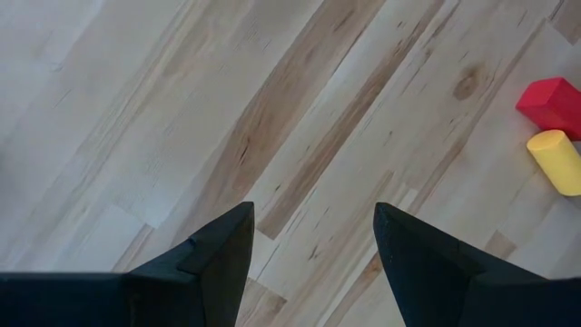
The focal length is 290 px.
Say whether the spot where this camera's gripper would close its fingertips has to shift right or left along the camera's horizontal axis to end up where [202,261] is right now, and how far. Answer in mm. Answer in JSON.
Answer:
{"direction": "left", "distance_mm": 30}

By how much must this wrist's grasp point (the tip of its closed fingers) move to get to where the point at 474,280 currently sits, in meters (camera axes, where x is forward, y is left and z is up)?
(-0.052, -0.026, -0.004)

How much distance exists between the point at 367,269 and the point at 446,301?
0.746 ft

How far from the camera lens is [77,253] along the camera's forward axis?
0.797 ft

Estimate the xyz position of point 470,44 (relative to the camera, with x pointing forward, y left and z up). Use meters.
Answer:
(0.274, -0.168, 0.114)

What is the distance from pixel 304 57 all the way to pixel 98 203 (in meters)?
0.212

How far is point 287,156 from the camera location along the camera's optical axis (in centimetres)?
26.0

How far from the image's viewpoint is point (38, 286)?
35mm

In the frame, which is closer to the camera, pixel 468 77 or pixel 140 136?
pixel 140 136

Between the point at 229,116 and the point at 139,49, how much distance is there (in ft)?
0.290

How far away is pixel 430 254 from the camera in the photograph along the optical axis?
7.2 cm

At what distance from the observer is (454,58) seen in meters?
0.273

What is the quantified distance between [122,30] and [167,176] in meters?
0.122

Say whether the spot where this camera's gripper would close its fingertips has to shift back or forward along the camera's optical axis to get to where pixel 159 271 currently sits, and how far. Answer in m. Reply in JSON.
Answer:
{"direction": "back", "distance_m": 0.051}

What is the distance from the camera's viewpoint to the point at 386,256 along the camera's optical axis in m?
0.096

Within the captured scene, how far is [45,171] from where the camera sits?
9.20 inches

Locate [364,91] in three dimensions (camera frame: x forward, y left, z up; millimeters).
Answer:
(264, -65, 67)

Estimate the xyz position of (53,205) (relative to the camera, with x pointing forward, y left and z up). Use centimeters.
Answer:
(23.7, 19.5, -3.2)

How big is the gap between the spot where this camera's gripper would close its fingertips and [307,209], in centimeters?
15.8

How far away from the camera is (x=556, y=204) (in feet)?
0.994

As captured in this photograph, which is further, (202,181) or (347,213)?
(347,213)

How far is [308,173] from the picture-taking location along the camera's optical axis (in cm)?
26.4

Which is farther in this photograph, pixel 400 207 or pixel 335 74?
pixel 400 207

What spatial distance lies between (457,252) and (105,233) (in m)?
0.265

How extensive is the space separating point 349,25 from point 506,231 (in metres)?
0.257
